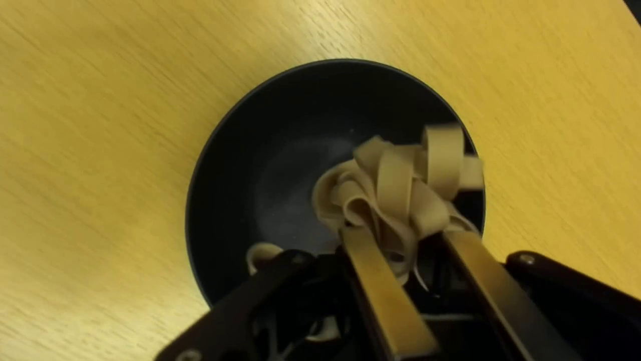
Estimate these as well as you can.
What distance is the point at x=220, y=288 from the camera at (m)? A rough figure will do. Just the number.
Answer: 0.19
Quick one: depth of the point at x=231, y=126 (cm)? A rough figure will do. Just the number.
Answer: 20
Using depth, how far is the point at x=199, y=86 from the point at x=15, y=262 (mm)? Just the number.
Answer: 150
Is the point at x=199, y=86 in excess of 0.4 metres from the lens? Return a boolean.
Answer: False
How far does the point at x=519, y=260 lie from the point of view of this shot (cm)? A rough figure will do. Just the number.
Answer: 12
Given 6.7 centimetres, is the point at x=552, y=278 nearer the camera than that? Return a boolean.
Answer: False
